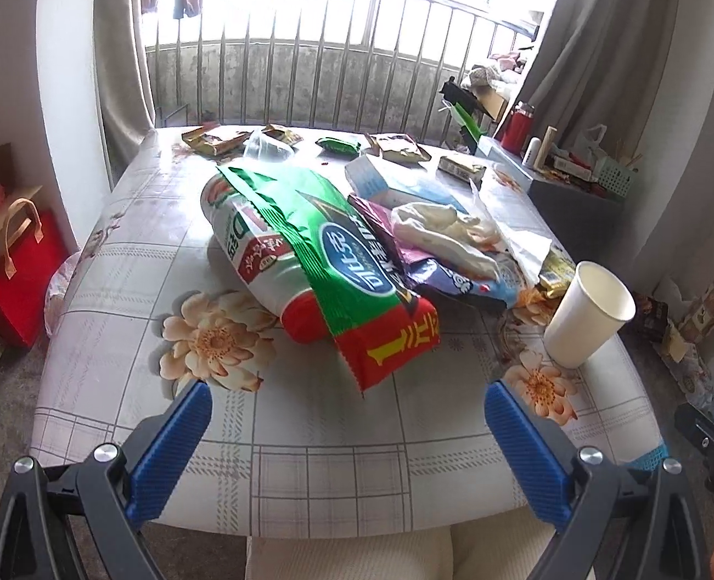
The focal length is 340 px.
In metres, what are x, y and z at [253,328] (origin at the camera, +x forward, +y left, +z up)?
(0.257, 0.081, -0.031)

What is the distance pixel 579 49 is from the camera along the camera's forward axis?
2.563 ft

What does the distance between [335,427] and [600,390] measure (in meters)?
0.262

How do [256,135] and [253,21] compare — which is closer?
[256,135]

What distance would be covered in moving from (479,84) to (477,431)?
171.2 cm

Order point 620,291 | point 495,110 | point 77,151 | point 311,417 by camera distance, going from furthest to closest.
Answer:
point 495,110 → point 77,151 → point 620,291 → point 311,417

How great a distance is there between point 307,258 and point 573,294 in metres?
0.230

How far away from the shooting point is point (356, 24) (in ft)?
5.044

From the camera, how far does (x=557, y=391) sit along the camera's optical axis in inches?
10.11

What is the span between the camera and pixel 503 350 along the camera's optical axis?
0.283 m

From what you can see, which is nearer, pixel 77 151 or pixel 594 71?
pixel 77 151

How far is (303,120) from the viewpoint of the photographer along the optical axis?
1.970 m

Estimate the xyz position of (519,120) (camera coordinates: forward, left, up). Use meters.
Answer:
(0.951, -0.562, 0.577)

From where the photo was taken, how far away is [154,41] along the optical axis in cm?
138.6

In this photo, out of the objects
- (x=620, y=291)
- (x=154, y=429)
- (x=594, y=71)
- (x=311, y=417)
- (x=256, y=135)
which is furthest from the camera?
(x=594, y=71)

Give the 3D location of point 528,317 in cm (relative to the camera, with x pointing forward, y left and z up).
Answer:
(32.1, -18.1, -2.9)

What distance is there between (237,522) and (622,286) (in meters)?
0.364

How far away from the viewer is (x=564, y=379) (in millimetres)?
268

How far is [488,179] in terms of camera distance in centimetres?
57.0

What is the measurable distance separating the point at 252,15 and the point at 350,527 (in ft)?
7.309

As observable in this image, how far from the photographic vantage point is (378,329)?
0.177m

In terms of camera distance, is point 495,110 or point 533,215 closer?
point 533,215

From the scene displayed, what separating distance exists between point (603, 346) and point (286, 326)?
0.340 meters
